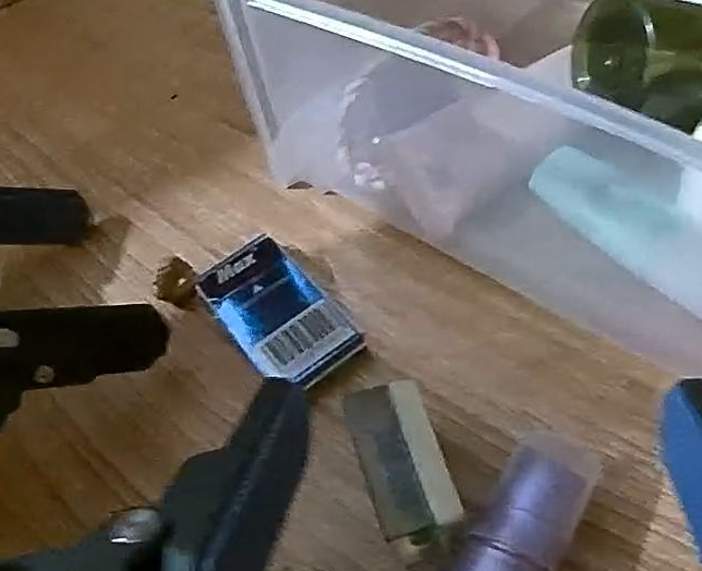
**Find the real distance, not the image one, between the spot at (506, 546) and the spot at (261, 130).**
Around 0.137 m.

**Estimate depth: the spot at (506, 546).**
I'd say 0.121 m.

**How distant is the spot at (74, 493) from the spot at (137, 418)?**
Just about 0.028 m.

